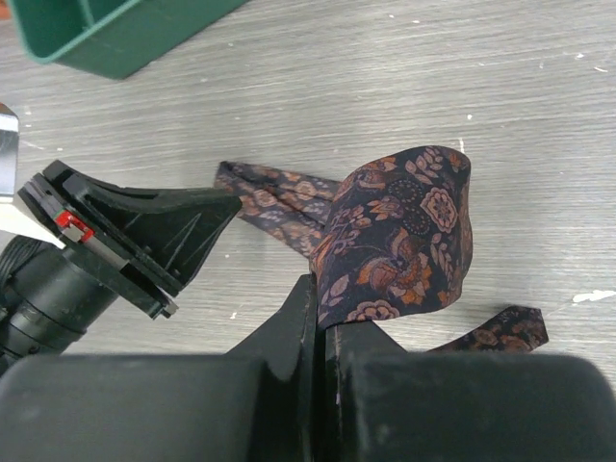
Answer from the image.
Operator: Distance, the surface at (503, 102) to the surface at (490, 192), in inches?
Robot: 2.7
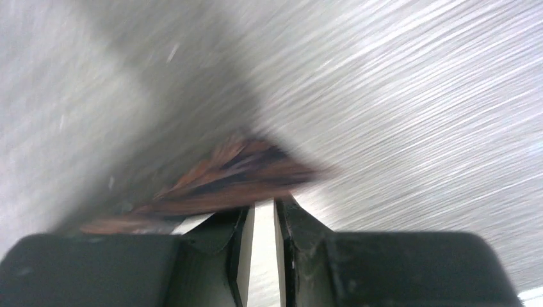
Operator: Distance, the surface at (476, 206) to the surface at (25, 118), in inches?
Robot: 10.9
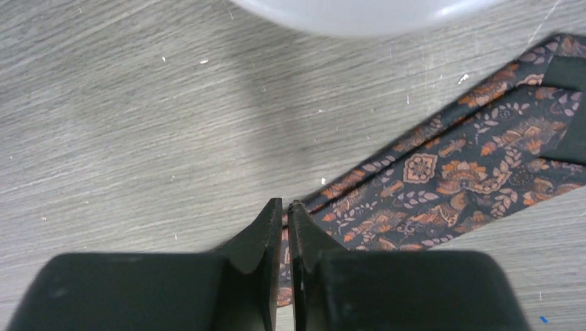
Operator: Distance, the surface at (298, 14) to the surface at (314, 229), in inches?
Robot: 3.9
